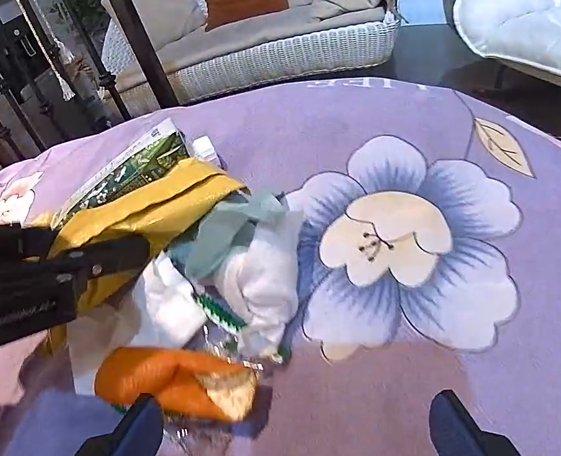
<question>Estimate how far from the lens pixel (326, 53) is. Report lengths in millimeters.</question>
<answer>Somewhere near 1140mm.</answer>
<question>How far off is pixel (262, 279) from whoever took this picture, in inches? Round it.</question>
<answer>It's roughly 7in from the lens.</answer>
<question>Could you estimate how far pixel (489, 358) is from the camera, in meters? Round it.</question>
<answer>That's 0.14m.</answer>
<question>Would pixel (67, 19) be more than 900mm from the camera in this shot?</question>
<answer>yes</answer>
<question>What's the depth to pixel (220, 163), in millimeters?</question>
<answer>Somewhere near 283mm.</answer>
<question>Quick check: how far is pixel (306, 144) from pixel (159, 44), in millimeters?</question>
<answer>Somewhere around 1624mm.</answer>
